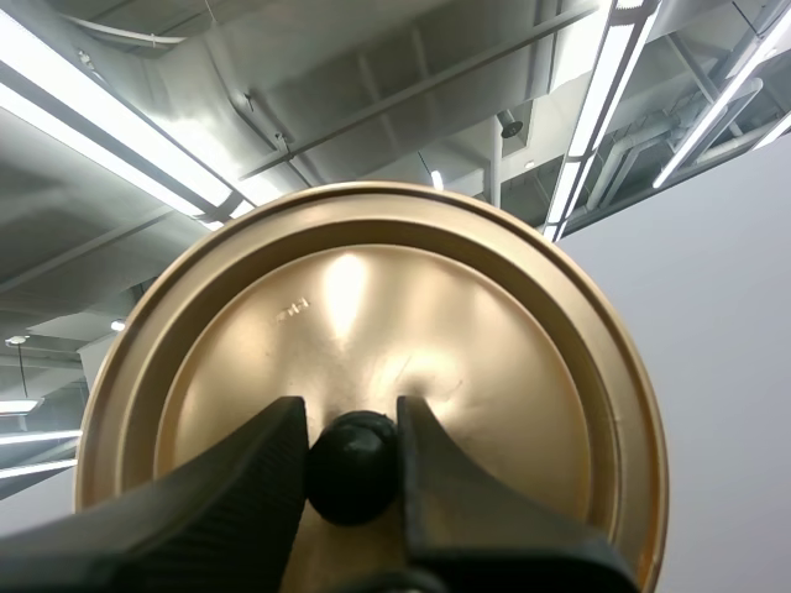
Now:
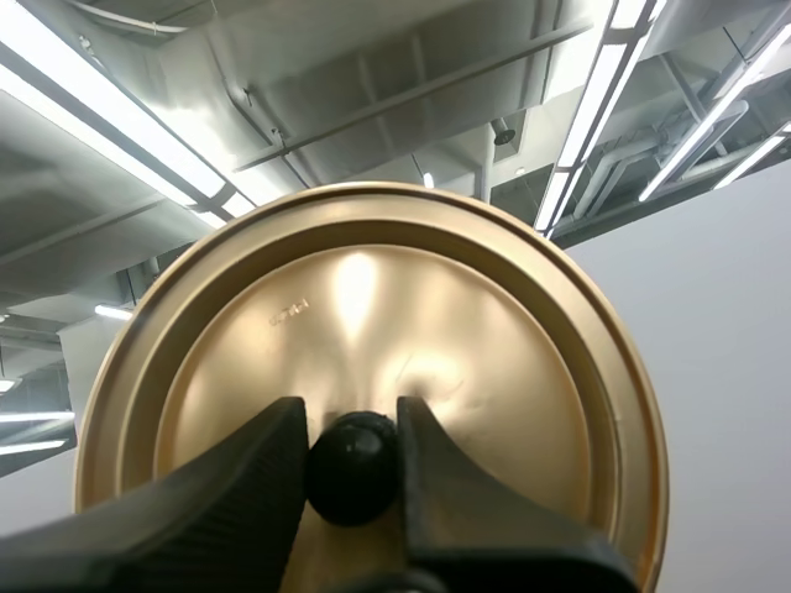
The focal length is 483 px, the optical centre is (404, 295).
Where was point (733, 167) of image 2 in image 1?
[749, 148]
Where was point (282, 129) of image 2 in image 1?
[285, 133]
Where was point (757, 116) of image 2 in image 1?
[771, 94]
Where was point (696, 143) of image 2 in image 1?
[710, 126]
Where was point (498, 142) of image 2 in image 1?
[506, 135]
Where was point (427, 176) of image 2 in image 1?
[434, 173]
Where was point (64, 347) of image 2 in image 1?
[85, 365]
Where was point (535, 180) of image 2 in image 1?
[546, 173]
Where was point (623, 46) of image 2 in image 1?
[630, 26]
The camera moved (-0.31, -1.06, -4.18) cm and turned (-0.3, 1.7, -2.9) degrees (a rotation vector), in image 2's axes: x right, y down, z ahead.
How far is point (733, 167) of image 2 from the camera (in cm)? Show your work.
Match in image 1: (749, 148)
Lens distortion: small
Corrected for the turn = (749, 148) rotated by (0.3, -1.7, 2.9) degrees = (735, 165)
Shift in x = 735 − 733 = 2 px, too small to triangulate
Depth by eye ≈ 425.9 cm
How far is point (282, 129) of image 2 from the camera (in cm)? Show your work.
Match in image 1: (285, 133)
Lens distortion: small
Corrected for the turn = (285, 133) rotated by (0.3, -1.7, 2.9) degrees = (278, 123)
Shift in y = 123 − 129 = -6 px, too small to triangulate
Depth by eye ≈ 200.5 cm
